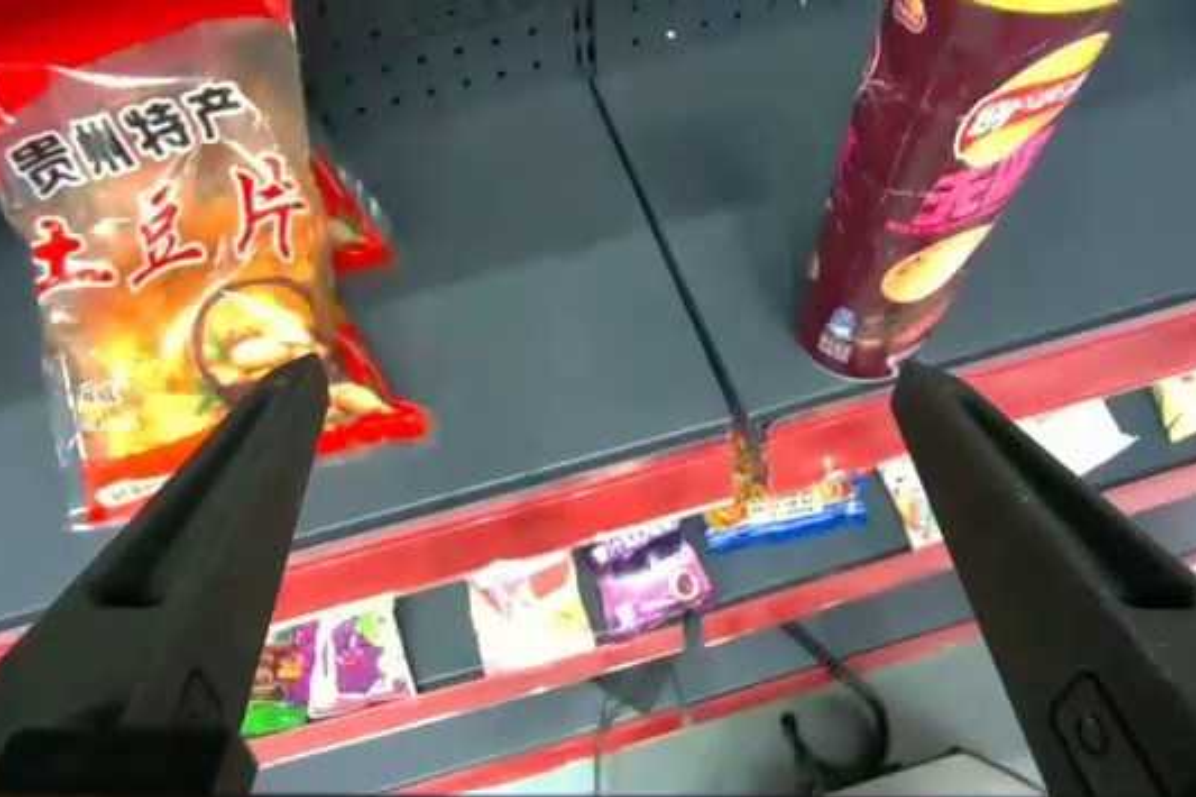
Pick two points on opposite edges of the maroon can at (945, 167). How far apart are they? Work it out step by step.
Physical size ≈ 6.9 cm
Edges: (852, 111), (1006, 204)
Apparent size = sqrt((1006 - 852)^2 + (204 - 111)^2) = 180 px
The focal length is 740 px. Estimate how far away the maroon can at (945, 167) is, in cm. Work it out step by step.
Distance = focal length * physical size / apparent size = 740 * 6.9 / 180 = 28.4 cm
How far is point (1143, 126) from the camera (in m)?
0.434
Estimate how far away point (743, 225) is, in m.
0.432
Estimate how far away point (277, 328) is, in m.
0.341
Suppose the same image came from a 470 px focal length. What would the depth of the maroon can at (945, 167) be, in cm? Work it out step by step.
Distance = focal length * physical size / apparent size = 470 * 6.9 / 180 = 18.0 cm
